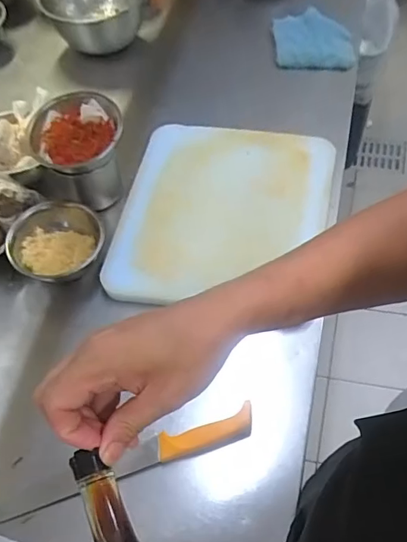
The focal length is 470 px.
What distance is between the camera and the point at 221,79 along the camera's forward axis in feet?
4.114

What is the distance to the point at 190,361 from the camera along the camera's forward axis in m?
0.295

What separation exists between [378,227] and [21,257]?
606 millimetres

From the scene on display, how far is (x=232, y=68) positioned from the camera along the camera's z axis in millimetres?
1246

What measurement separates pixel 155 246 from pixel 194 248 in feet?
0.232

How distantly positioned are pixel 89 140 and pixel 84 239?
0.537 ft

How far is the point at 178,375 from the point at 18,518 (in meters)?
0.445

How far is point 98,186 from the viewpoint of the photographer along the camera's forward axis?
34.51 inches

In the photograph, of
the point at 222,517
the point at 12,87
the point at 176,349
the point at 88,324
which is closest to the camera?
the point at 176,349

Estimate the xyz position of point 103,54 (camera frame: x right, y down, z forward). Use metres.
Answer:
(-0.209, -0.438, 1.179)

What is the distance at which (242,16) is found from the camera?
1.225 meters

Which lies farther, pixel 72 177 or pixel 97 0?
pixel 97 0

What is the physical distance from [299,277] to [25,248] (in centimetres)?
59.3

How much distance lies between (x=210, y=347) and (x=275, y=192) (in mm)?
640

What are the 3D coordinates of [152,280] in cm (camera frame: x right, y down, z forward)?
(-8.3, 2.7, 81.8)

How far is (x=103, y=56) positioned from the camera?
3.856ft

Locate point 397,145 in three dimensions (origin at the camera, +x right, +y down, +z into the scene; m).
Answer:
(0.836, -0.497, 2.166)

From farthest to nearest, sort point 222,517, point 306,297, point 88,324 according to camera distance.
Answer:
point 88,324, point 222,517, point 306,297

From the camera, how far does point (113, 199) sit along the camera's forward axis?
36.10 inches

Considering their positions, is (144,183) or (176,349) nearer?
(176,349)

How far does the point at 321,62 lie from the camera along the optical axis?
1121 millimetres

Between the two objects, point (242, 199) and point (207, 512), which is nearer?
point (207, 512)

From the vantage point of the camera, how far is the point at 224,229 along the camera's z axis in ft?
2.910
